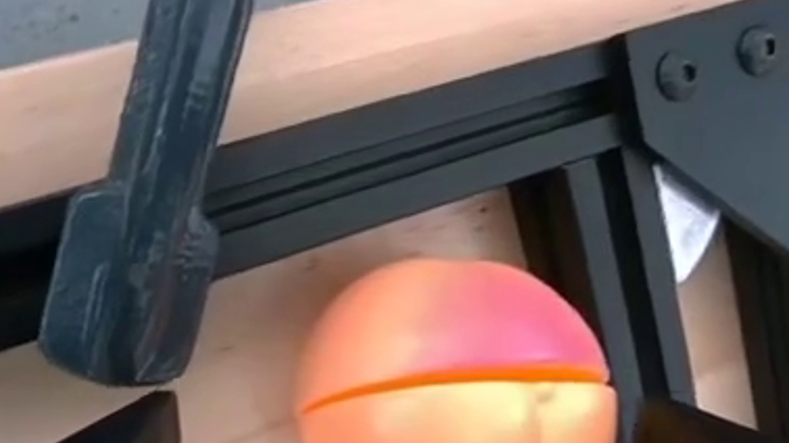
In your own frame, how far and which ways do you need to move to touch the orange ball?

0.7 cm to the right, 0.9 cm up and 1.0 cm back

